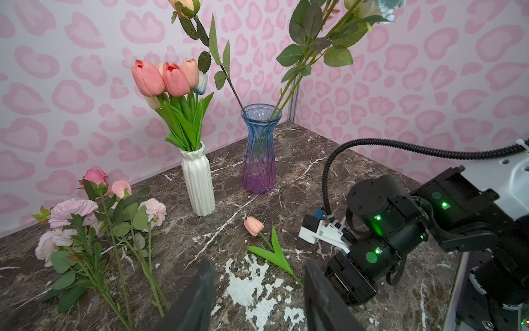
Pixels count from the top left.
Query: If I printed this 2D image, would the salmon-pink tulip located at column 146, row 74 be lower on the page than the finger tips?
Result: no
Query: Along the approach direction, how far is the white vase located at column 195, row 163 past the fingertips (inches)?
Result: 11.3
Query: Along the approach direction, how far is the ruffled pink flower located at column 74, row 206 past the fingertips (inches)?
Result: 8.8
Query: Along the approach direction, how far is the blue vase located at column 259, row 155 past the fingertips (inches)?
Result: 14.9
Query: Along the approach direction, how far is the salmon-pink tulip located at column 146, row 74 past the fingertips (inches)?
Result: 8.5
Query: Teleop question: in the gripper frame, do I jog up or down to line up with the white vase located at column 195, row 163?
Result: down
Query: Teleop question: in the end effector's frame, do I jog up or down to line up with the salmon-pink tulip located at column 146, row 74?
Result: up
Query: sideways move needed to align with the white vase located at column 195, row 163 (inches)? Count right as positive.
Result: -5.2
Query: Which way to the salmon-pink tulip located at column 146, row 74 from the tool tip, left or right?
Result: left
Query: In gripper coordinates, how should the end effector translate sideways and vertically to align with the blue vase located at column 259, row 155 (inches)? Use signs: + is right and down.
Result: 0.1, 4.3
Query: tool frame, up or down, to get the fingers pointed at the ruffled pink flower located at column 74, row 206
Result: down
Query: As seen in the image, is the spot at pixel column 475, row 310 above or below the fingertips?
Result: below
